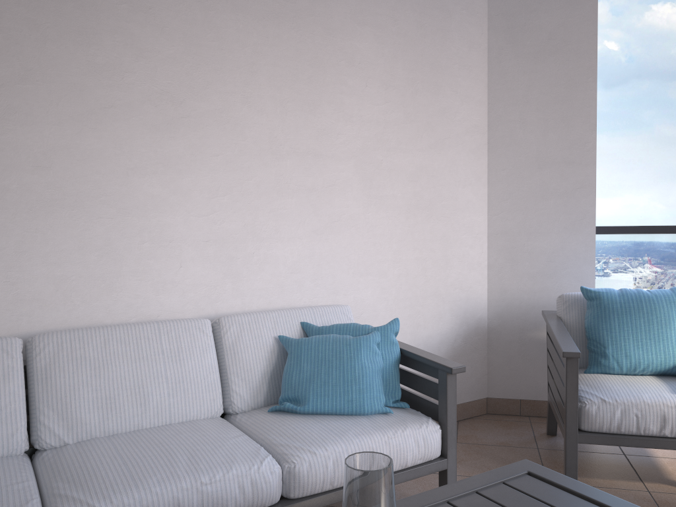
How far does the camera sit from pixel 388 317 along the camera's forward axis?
3055 millimetres

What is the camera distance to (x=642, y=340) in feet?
8.85

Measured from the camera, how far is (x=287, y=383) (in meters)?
2.27

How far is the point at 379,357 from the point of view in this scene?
233 cm

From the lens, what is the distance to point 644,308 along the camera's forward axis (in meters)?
2.74

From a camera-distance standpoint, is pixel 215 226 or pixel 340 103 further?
pixel 340 103

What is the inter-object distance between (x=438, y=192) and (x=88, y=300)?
1857 millimetres

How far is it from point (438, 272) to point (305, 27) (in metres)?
1.44

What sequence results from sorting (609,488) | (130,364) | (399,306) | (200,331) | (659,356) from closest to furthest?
(130,364)
(200,331)
(609,488)
(659,356)
(399,306)

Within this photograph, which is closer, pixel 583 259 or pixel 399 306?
pixel 399 306

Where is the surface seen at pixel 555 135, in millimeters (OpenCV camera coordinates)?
(1227, -665, 3303)

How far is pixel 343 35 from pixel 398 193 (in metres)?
0.83

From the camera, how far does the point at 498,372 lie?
3.44 meters

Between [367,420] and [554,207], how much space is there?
1841 mm

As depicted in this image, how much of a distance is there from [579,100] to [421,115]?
92cm

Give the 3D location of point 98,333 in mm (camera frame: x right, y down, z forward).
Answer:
(-866, 290, 2119)

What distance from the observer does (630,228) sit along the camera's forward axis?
354 cm

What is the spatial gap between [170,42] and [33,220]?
0.90 metres

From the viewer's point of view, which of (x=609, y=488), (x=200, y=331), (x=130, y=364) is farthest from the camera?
(x=609, y=488)

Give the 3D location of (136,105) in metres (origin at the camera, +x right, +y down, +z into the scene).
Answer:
(-0.81, -0.59, 2.35)

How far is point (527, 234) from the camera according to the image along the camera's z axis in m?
3.36

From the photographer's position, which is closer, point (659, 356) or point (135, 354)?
point (135, 354)

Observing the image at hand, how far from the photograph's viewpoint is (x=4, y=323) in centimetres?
213
